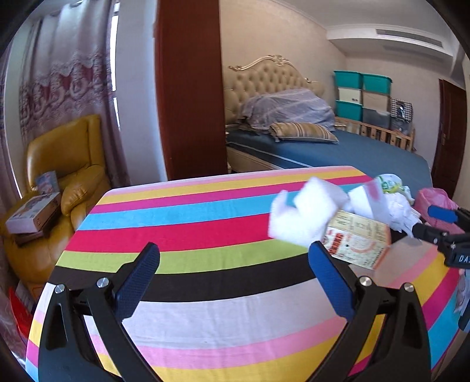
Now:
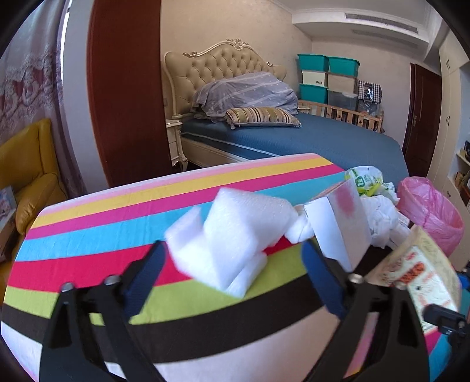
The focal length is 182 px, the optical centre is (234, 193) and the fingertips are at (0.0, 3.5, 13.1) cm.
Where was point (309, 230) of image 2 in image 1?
[352, 209]
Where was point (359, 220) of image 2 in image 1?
[382, 206]
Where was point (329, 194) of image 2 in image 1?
[365, 185]
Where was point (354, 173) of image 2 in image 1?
[380, 179]
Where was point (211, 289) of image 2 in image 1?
[290, 244]
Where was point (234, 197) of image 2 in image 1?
[321, 182]
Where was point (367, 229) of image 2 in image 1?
[388, 213]
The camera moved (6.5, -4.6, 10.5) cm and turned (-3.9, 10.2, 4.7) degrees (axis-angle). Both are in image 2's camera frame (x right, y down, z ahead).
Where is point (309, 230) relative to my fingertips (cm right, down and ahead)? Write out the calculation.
Same point in image 1: (352, 209)
Lens distortion: noticeable, but triangulation still works here
With the camera's turn undone = (352, 209) rotated by (3.9, -10.2, -4.7) degrees = (311, 188)
Parallax in y = 188 - 230 = -42 px
Pixels from centre = 188 - 193 = -5 px
Depth = (focal length · move down - pixels from centre · move ahead) / parallax = (182 · (-4.6) - (-5) · 10.5) / (-42) = (-837.2 - (-52.5)) / (-42) = -784.7 / (-42) = 18.7 cm
Right of the camera ≈ 8.4 cm
Down from the camera ≈ 4.1 cm
Offset = (right, down, depth) - fingertips = (8.4, 4.1, 18.7) - (0.0, 3.5, 13.1) = (8.4, 0.6, 5.6) cm
Between the fingers? no
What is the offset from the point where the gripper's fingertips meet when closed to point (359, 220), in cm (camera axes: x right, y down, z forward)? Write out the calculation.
Same point in image 1: (382, 206)
Lens distortion: too large to triangulate
Depth ≈ 16.6 cm
Right of the camera ≈ 13.9 cm
Down from the camera ≈ 3.0 cm
Offset = (right, down, depth) - fingertips = (13.9, 3.0, 16.6) - (0.0, 3.5, 13.1) = (13.9, -0.5, 3.5) cm
Between the fingers? no
